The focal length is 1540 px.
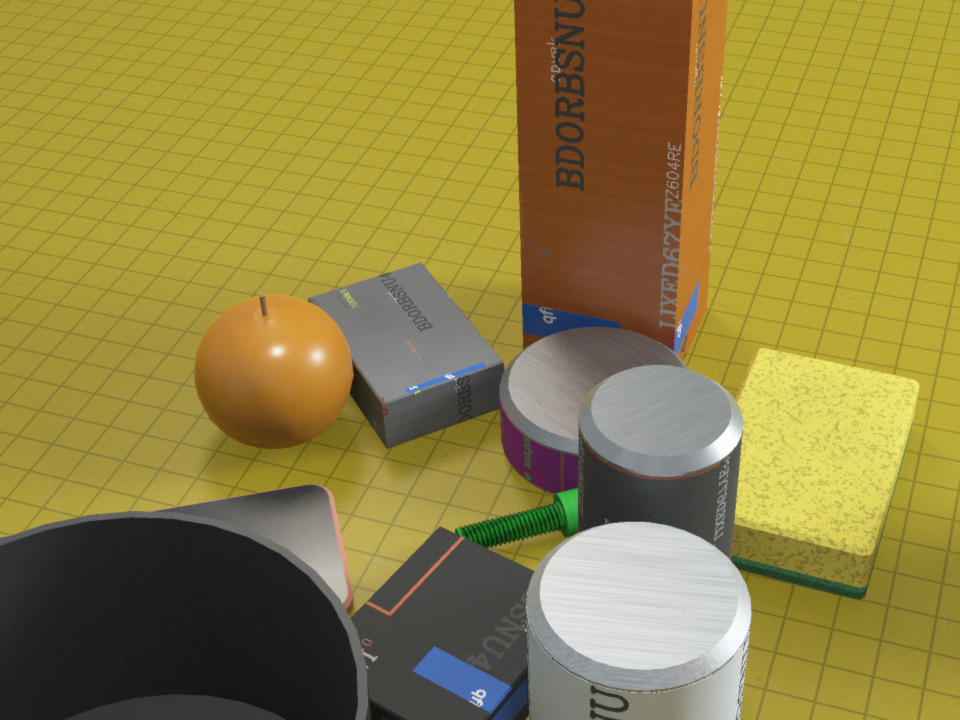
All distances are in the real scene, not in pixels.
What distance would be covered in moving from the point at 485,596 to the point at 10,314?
0.328m

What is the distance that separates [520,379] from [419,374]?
0.047 metres

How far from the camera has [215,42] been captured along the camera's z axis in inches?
39.19

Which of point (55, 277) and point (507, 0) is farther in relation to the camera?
point (507, 0)

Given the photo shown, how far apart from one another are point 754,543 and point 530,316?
164 millimetres

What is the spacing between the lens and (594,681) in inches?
17.00

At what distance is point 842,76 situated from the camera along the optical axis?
930mm

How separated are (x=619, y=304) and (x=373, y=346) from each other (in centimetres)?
11.3

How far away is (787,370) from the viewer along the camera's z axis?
0.674 metres

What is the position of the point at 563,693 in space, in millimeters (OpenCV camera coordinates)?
(24, 96, 444)

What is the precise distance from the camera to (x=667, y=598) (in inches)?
17.69

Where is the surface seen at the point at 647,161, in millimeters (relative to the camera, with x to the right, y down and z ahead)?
(70, -82, 639)

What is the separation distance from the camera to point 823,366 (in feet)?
2.216

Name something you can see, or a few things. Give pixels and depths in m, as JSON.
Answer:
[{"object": "bolt", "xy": [527, 522], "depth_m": 0.628}, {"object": "sponge", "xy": [817, 469], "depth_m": 0.625}]

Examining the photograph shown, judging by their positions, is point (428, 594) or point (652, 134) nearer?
point (428, 594)

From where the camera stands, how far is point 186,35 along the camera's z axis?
1.005m

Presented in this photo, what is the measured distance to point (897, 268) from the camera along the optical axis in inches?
30.56

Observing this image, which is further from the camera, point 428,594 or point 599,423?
point 428,594
